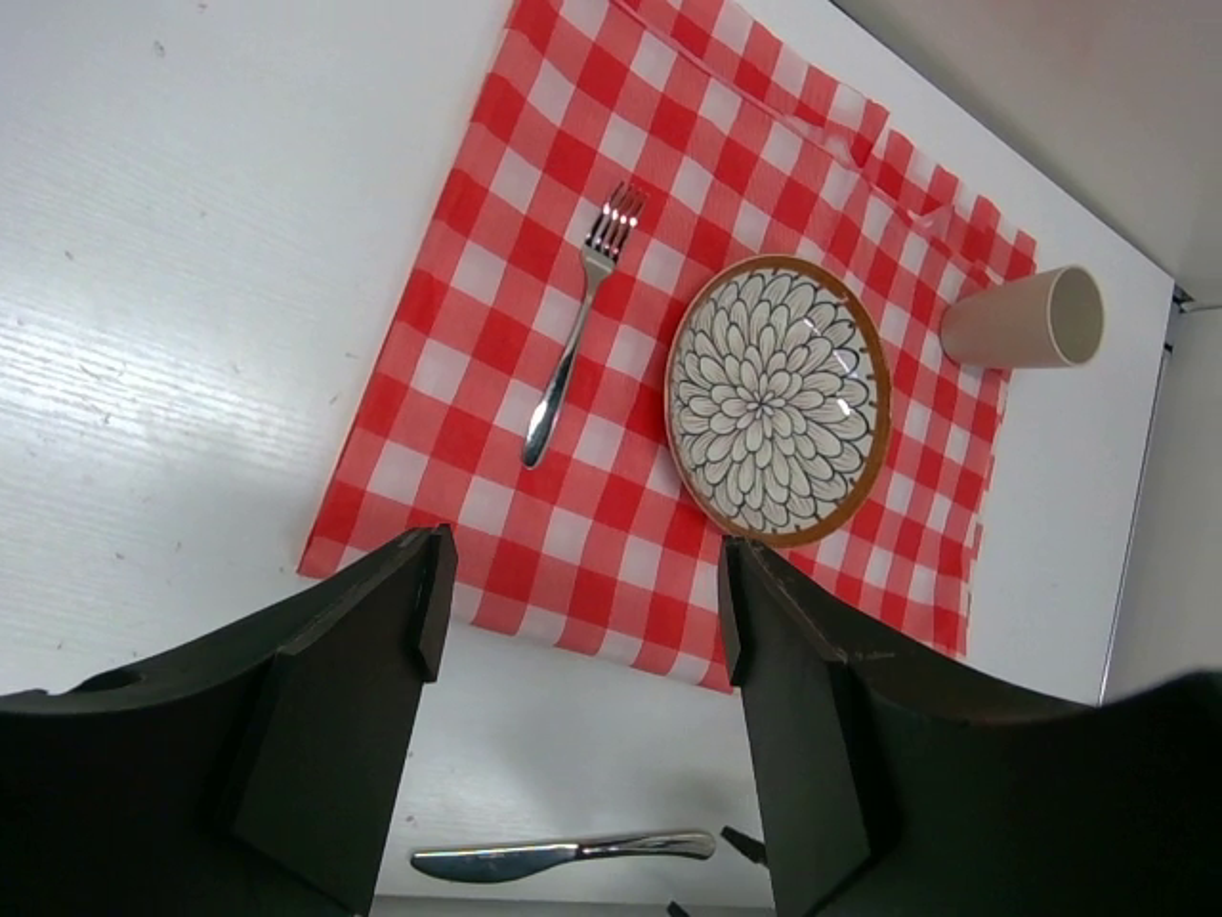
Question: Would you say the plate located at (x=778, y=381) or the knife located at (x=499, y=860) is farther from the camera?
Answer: The plate is the more distant one.

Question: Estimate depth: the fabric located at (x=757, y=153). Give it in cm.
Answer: The fabric located at (x=757, y=153) sits about 54.4 centimeters away.

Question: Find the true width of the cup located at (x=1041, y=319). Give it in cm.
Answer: I'd say 7.0 centimeters.

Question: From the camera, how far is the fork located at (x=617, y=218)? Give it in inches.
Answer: 19.5 inches or so.

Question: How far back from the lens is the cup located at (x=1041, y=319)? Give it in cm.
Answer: Close to 56.7 centimeters.

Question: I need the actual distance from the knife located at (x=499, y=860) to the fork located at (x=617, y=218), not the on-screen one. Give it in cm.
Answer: ~41.9 centimeters

